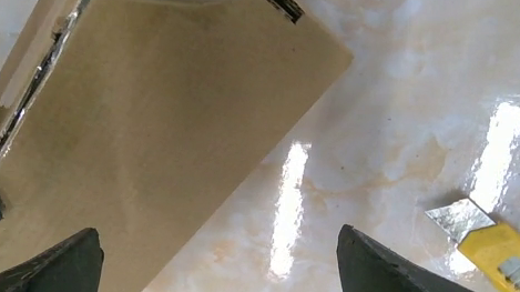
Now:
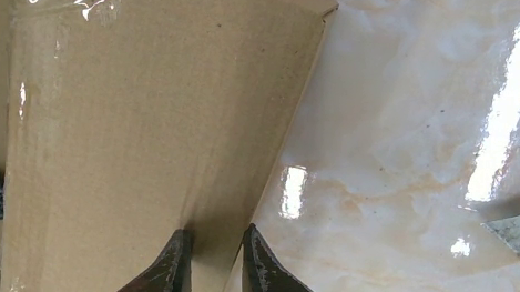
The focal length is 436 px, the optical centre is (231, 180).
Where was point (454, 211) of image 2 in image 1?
[401, 204]
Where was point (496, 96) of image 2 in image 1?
[429, 108]
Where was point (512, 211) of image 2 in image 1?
[447, 202]
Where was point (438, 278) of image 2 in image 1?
hidden
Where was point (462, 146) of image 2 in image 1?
[406, 148]
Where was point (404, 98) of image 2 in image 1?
[359, 108]
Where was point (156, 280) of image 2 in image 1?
on the gripper
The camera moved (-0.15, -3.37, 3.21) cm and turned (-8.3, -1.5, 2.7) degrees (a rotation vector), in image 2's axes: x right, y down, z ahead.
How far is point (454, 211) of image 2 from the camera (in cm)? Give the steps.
Same point in image 1: (401, 204)
Lens distortion: small
With the camera's turn undone = (401, 204) rotated by (8.3, 1.5, -2.7) degrees = (414, 132)
Shift in y = 132 - 211 = -79 px
Pixels from centre = 132 - 180 = -48 px
Depth = (focal length * move down - pixels from centre * move ahead) / shift = (436 * (-3.37) - (-48) * 3.21) / (-79) = (-1469.32 - (-154.08)) / (-79) = -1315.24 / (-79) = 16.6 cm
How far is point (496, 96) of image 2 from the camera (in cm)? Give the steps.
Same point in image 1: (429, 108)
Lens distortion: small
With the camera's turn undone = (429, 108) rotated by (8.3, 1.5, -2.7) degrees = (445, 30)
Shift in y = 30 - 96 = -66 px
Pixels from centre = 30 - 180 = -150 px
Depth = (focal length * move down - pixels from centre * move ahead) / shift = (436 * (-3.37) - (-150) * 3.21) / (-66) = (-1469.32 - (-481.5)) / (-66) = -987.82 / (-66) = 15.0 cm
